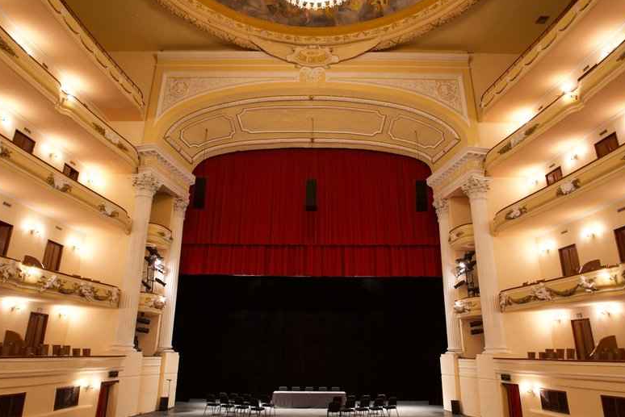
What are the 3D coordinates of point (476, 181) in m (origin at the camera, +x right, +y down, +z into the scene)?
(6.10, -1.02, 15.43)

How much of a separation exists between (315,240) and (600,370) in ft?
35.4

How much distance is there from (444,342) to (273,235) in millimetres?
9478

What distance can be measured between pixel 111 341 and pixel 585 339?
50.1 feet

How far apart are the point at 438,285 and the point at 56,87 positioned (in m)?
17.2

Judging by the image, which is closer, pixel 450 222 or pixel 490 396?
pixel 490 396

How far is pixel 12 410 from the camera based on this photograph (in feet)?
31.9

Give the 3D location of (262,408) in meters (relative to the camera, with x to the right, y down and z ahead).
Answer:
(-1.70, 6.89, 14.12)

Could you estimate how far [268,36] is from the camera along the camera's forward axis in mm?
16798

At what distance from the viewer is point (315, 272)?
17720mm

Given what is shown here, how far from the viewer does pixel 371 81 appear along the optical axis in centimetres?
1697

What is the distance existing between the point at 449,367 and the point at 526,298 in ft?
14.9

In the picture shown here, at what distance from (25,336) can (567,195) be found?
16853 millimetres

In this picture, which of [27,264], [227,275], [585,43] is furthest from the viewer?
[227,275]

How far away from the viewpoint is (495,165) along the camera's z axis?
15192mm

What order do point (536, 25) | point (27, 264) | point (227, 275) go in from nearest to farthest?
point (27, 264), point (536, 25), point (227, 275)

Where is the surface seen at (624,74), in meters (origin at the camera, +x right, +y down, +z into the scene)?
(8.17, -3.50, 10.89)

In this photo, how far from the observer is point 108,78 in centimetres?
1455

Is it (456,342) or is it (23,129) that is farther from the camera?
(456,342)

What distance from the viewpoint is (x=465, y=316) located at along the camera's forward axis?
1530 centimetres

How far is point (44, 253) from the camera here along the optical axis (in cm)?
1367

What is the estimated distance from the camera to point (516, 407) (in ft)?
40.6

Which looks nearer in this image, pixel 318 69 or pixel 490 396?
pixel 490 396
